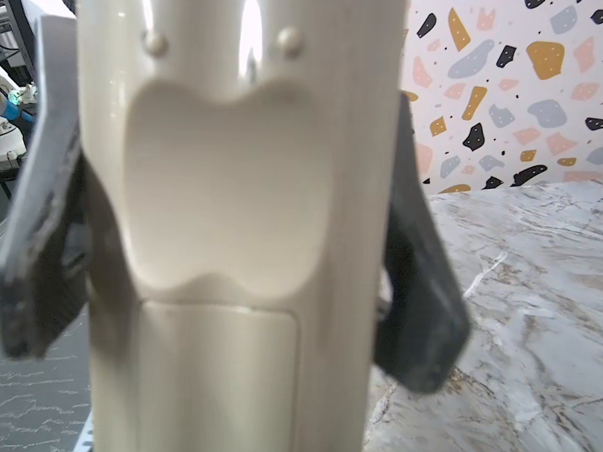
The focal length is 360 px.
Q: Taking 100 centimeters as the threshold, is point <494, 77> beyond it from the camera?
A: no
Q: Say whether point <445, 87> sits closer to the lens than point <581, 276> does.
A: no
Q: Is it the case that point <503, 129> lies farther from the camera than point <562, 229>?
A: yes
Q: Which one is farther, camera-wise: point <572, 290> or point <421, 302>?
A: point <572, 290>
Q: Point <494, 77> is how far from point <445, 87>?
A: ~6.8 centimeters
